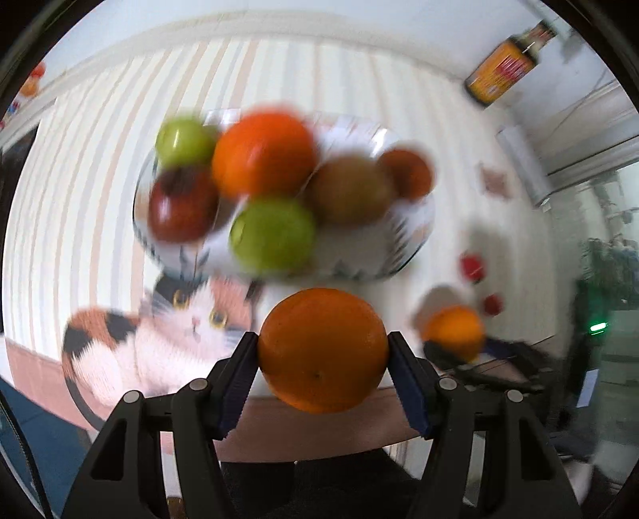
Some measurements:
> Can you tell how far the spot at pixel [359, 395] is from the camera? [m]
0.096 m
> Can you tell how far the spot at pixel [407, 166] is from the camera? [m]
0.175 m
> Can you tell how far the spot at pixel [391, 210] is from the camera? [m]
0.227 m
> Can you tell how far the spot at pixel [471, 336] is from the camera? [m]
0.177 m
> Can you tell how far the spot at pixel [399, 183] is from the camera? [m]
0.181 m
